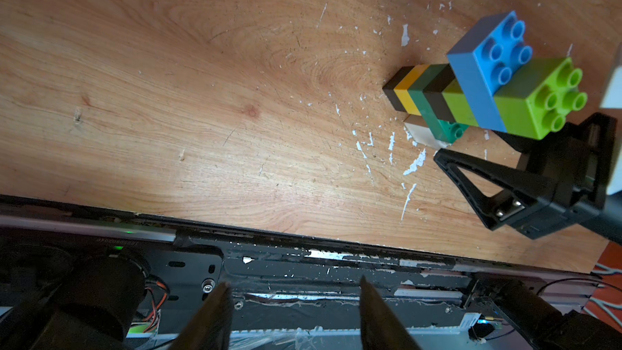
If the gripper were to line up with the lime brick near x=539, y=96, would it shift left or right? Right
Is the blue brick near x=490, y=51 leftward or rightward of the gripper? Right
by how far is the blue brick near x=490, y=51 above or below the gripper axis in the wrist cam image Up: 3.1 in
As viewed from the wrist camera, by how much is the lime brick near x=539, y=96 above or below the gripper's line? Up: 2.3 in
